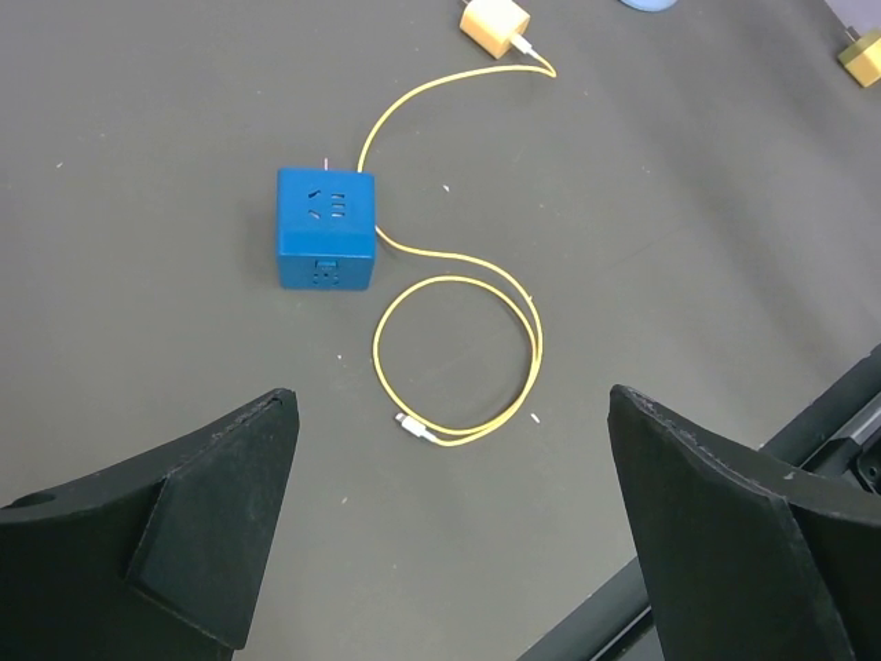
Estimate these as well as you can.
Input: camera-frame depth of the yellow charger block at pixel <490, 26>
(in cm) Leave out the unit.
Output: 43.9
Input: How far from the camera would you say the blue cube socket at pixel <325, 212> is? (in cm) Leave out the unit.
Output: 32.4
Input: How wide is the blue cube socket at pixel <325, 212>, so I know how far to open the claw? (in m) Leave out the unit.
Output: 0.057
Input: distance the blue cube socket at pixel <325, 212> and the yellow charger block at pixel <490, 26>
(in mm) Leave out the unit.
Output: 239
